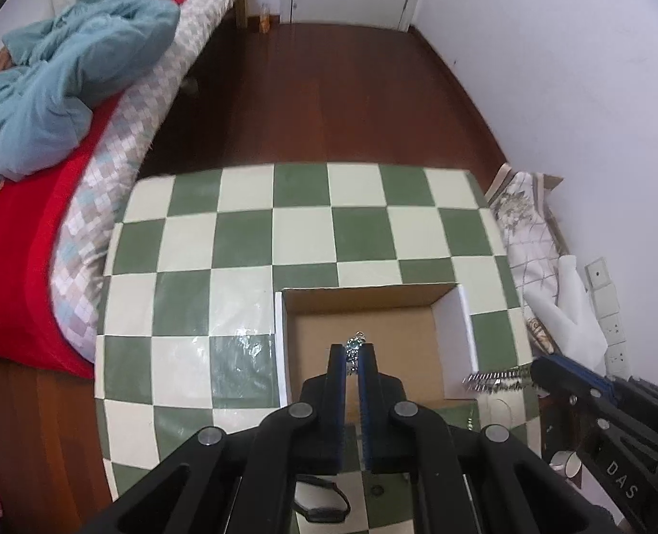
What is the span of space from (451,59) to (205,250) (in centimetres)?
169.8

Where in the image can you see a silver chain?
[496, 377]

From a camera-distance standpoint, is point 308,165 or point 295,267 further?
point 308,165

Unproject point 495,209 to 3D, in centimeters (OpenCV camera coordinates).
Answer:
(43.8, -15.7, 67.9)

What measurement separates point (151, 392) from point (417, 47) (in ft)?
7.306

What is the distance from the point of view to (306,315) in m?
0.318

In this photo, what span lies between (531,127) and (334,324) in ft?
3.523

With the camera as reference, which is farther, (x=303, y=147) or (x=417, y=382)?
(x=303, y=147)

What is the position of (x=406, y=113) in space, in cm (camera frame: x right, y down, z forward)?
(33.8, -70.0, 116.4)

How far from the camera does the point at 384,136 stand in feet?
3.542

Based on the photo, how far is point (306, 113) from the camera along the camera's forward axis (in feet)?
3.589

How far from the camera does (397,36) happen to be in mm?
1586

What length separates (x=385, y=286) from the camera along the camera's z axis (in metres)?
0.267

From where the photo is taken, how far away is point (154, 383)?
0.271m

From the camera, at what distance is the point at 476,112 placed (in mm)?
1145

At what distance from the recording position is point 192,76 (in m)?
1.182

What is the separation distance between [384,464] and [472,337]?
22.7 centimetres
